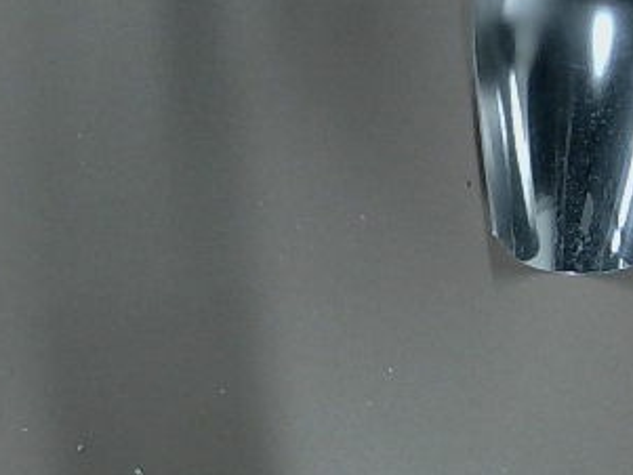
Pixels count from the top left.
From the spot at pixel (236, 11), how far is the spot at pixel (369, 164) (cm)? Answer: Straight line: 8.5 cm.
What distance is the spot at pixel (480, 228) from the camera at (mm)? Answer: Roughly 398 mm from the viewpoint.
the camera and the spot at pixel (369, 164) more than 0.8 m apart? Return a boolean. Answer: false
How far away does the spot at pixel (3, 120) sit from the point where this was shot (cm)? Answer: It's roughly 41.2 cm from the lens.
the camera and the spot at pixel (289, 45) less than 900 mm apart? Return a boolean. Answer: true
